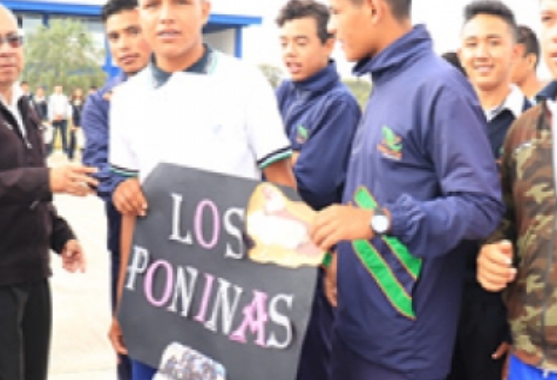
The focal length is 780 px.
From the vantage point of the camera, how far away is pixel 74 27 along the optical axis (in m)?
49.7

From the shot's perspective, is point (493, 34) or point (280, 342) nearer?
point (280, 342)

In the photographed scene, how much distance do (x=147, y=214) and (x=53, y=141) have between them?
2381 centimetres

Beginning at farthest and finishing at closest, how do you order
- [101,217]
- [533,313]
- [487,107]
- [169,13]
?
[101,217], [487,107], [169,13], [533,313]

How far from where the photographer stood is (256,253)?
2.59m

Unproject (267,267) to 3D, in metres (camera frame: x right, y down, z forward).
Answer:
(-0.04, 0.25, 2.56)

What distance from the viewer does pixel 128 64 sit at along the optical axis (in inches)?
160

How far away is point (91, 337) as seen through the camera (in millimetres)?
6483

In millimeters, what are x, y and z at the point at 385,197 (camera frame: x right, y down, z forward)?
(338, 23, 2450)

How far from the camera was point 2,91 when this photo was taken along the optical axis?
3.63m

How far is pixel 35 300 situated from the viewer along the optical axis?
3.66 metres

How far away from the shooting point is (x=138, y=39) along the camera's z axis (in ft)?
13.2

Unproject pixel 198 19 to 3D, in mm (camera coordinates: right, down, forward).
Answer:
(-294, -635, 3014)

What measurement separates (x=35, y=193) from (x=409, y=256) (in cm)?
167

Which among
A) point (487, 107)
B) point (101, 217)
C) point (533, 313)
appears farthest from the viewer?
point (101, 217)

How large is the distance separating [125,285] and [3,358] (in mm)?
810

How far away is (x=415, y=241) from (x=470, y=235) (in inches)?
6.5

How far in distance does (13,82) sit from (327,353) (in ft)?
6.15

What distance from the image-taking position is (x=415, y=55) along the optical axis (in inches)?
99.2

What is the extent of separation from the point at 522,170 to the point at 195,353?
51.3 inches

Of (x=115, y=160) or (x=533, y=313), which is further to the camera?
(x=115, y=160)

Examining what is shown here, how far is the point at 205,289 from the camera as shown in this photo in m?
2.76

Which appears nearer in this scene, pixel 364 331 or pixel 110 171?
pixel 364 331
